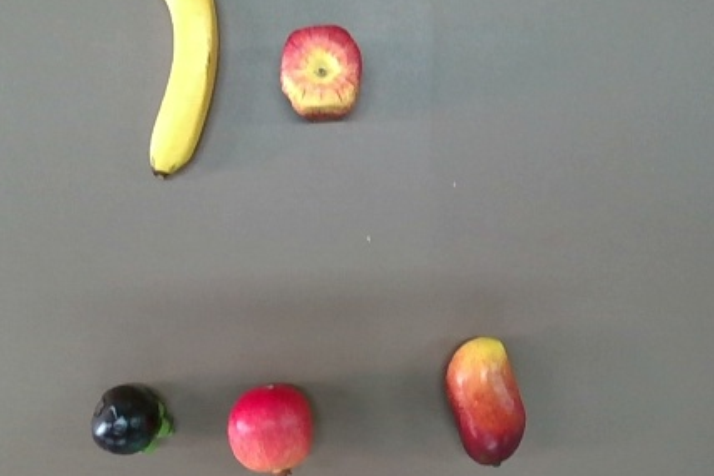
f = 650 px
**Jaw opening for the red fruit at (271, 420)? [centimeters] Return JSON.**
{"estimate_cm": 7.3}

**What gripper opening do I need for the apple at (322, 57)? [centimeters] Return JSON.**
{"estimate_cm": 6.1}

**How far is the apple at (322, 57) from me, looking through this camera? [centimeters] Return JSON.**
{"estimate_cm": 49.1}

